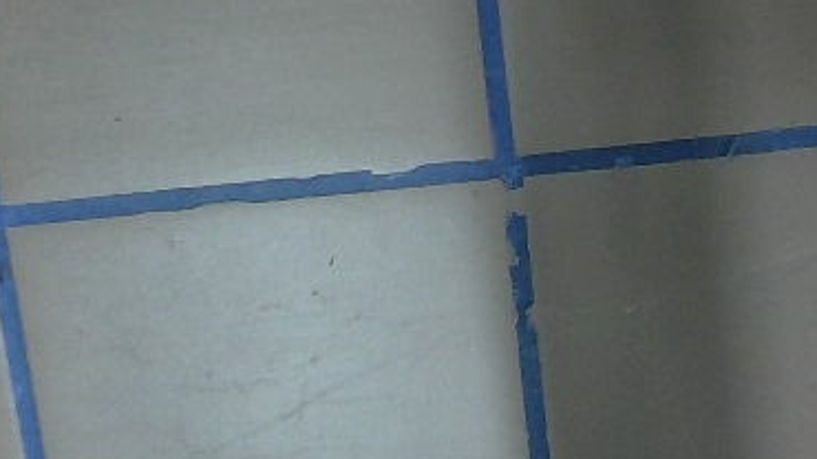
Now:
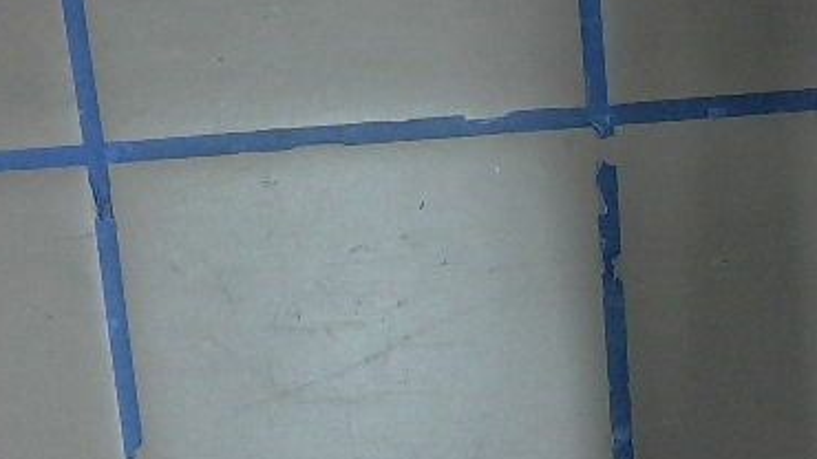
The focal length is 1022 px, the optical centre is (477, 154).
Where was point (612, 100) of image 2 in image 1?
[520, 152]
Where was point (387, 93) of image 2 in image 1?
[292, 150]
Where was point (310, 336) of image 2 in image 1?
[222, 396]
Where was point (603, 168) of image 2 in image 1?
[513, 220]
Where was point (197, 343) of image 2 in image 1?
[106, 407]
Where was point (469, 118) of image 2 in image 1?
[376, 172]
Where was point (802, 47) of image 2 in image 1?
[706, 94]
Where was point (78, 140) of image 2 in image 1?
out of view
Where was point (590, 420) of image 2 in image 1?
out of view
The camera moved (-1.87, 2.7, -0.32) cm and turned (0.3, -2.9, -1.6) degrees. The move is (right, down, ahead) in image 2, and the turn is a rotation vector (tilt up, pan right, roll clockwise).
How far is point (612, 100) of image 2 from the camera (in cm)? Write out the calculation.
In image 1: (520, 152)
Lens distortion: small
Corrected for the turn = (520, 152) rotated by (-0.3, 2.9, 1.6) degrees = (572, 159)
Shift in y = 159 - 100 = 59 px
Pixels from centre = 159 - 154 = 5 px
Depth = (focal length * move down - pixels from centre * move ahead) / shift = (1022 * 2.7 - 5 * (-0.32)) / 59 = (2759.4 - (-1.6)) / 59 = 2761 / 59 = 46.8 cm
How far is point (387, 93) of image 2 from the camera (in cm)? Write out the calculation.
In image 1: (292, 150)
Lens distortion: small
Corrected for the turn = (292, 150) rotated by (-0.3, 2.9, 1.6) degrees = (345, 151)
Shift in y = 151 - 93 = 58 px
Pixels from centre = 151 - 154 = -3 px
Depth = (focal length * move down - pixels from centre * move ahead) / shift = (1022 * 2.7 - (-3) * (-0.32)) / 58 = (2759.4 - 0.96) / 58 = 2758.44 / 58 = 47.6 cm
